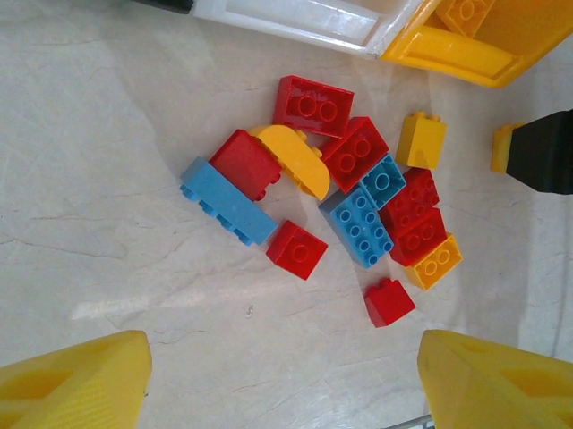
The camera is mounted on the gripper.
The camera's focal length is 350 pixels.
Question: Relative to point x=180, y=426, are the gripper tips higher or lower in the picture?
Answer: higher

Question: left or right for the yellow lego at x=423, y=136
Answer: right

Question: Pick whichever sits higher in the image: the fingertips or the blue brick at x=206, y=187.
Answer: the blue brick at x=206, y=187

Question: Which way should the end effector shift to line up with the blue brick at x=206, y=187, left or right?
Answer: left

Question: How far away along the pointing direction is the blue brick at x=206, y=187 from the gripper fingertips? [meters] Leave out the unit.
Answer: 0.128

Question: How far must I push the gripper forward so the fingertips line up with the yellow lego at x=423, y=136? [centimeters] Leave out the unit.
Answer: 20.9

